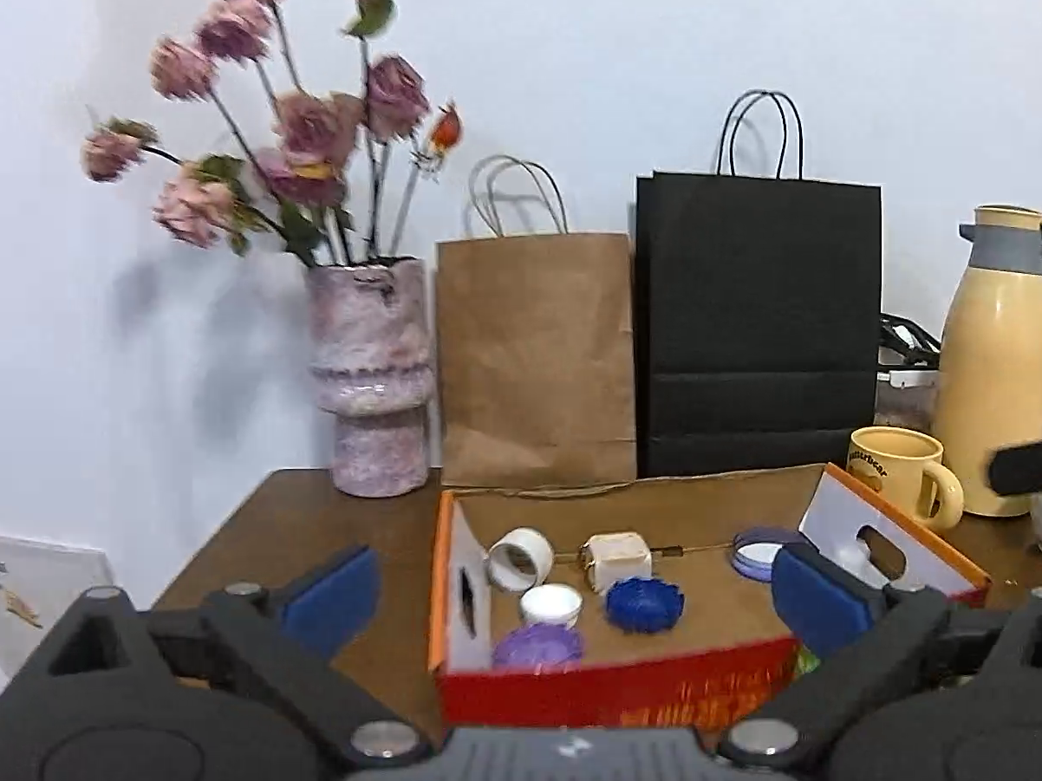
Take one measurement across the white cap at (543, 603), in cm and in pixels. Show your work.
Physical span ≈ 4.4 cm
Edges: (519, 601), (581, 607)
Apparent span = √((581 − 519)² + (607 − 601)²) = 62 px
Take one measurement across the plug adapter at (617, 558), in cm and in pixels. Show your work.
Physical span ≈ 5.0 cm
Edges: (587, 570), (648, 546)
Apparent span = √((648 − 587)² + (570 − 546)²) = 66 px
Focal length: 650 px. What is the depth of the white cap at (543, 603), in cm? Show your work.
Distance = focal length × physical span ÷ apparent span = 650 × 4.4 ÷ 62 = 46.1 cm
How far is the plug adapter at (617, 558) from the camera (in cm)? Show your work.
Distance = focal length × physical span ÷ apparent span = 650 × 5.0 ÷ 66 = 49.2 cm
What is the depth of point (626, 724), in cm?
30.1
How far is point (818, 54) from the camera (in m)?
0.671
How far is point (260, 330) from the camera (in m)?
0.711
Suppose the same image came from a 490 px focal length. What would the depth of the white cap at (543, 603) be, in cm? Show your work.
Distance = focal length × physical span ÷ apparent span = 490 × 4.4 ÷ 62 = 34.8 cm
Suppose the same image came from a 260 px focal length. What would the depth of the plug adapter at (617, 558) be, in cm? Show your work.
Distance = focal length × physical span ÷ apparent span = 260 × 5.0 ÷ 66 = 19.7 cm
